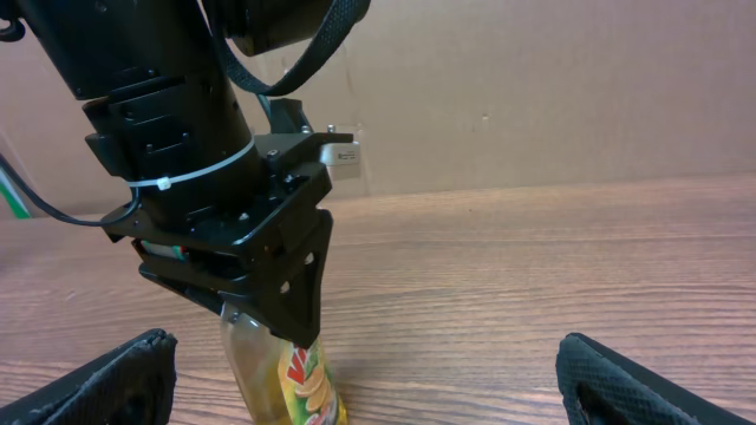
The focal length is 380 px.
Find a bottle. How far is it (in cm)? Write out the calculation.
Location: (285, 379)
Endpoints: (237, 381), (322, 350)
Apparent size = √((322 - 237)² + (381 - 350)²) = 90 px
Actual size ≈ 5.0 cm
Distance = focal length · actual size / apparent size = 380 · 5.0 / 90 = 21.1 cm
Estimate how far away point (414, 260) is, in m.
0.47
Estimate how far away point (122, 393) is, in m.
0.07
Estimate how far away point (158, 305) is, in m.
0.46
